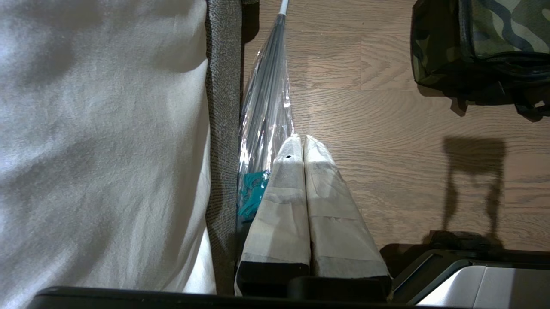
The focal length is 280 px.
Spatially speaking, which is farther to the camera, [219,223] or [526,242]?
[526,242]

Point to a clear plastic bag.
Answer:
[266,116]

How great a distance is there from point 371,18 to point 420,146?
12.21 inches

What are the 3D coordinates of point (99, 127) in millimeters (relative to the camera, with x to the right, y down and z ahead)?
(-76, -14, 120)

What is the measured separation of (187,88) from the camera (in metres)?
0.22

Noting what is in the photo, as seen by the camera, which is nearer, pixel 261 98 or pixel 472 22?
pixel 472 22

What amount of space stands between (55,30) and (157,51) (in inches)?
3.23

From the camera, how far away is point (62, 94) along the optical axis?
10.3 cm

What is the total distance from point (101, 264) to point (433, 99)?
67.2 centimetres

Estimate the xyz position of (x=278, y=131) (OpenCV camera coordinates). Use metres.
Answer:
(0.008, -0.057, 0.586)

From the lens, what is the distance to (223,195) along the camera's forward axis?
14.28 inches

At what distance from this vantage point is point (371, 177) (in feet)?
1.97

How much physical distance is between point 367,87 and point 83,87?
590 millimetres

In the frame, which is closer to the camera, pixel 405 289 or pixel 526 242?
pixel 405 289

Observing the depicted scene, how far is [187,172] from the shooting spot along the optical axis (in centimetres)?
20.8

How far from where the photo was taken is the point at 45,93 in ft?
0.32

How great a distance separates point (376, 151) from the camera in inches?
23.76

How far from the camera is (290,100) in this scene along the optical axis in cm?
60.2
